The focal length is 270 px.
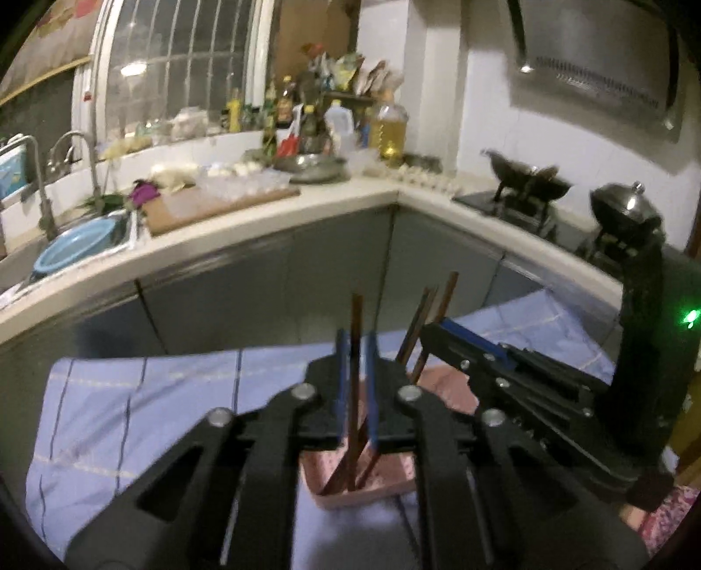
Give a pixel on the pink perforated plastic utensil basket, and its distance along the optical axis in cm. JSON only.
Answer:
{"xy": [390, 485], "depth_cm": 15.5}

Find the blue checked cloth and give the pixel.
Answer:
[132,408]

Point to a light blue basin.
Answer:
[72, 250]

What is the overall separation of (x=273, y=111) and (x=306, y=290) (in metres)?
0.768

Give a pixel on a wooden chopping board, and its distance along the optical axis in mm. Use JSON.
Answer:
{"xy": [210, 206], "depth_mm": 534}

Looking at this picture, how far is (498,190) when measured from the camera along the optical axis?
81.9 cm

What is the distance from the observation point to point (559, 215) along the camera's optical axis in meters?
0.833

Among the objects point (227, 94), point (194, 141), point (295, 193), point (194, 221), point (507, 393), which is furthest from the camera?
point (227, 94)

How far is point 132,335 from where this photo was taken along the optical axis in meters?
0.403

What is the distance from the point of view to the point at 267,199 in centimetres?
59.9

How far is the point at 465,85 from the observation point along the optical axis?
0.924m

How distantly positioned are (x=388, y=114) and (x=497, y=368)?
3.236 feet

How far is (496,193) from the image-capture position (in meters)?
0.829

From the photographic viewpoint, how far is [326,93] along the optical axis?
2.814 ft

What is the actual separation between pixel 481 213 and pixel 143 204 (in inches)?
36.82

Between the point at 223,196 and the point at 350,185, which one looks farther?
the point at 350,185

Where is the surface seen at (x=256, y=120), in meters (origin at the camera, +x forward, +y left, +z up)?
(0.897, 0.392, 0.625)

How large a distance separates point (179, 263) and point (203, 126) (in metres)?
0.662

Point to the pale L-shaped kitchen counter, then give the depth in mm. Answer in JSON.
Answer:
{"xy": [272, 215], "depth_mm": 551}

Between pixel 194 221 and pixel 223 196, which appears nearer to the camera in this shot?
pixel 194 221

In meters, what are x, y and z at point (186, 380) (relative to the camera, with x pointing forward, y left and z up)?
(0.299, 0.231, -0.142)

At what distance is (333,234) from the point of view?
27.87 inches

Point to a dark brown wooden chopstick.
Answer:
[356, 347]
